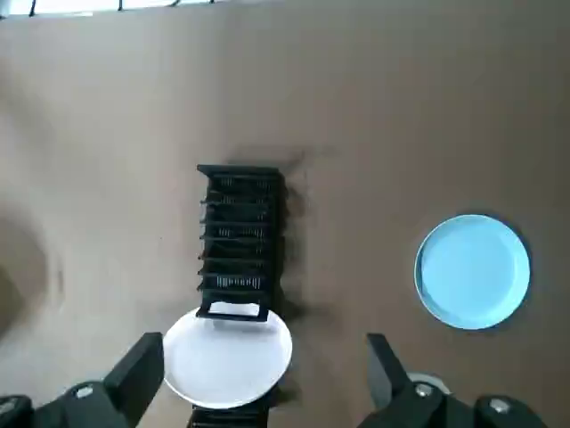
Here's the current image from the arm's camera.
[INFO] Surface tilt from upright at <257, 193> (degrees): 88
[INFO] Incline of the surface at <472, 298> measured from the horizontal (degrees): 1
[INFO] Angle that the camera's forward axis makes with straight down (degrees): 2
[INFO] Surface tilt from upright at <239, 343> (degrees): 31
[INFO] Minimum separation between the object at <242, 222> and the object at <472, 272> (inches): 8.6
